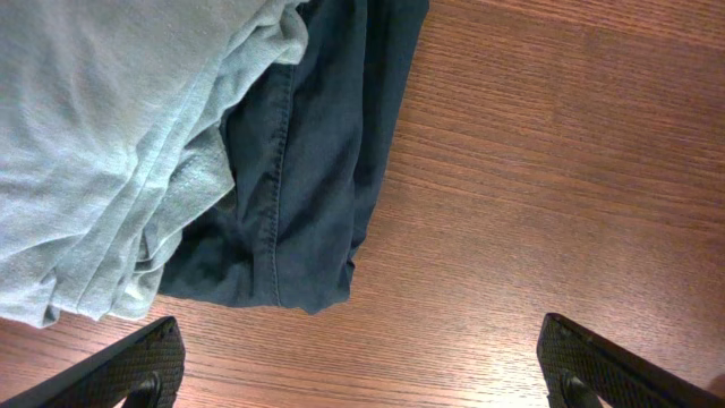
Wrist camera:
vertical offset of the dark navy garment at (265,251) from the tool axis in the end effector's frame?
down: 2.9 cm
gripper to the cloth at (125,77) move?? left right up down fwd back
left: 7.8 cm, up: 5.7 cm, forward: 5.5 cm
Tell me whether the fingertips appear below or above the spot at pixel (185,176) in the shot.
below
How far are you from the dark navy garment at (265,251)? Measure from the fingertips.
approximately 10.1 cm
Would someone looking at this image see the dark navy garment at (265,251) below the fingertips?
no
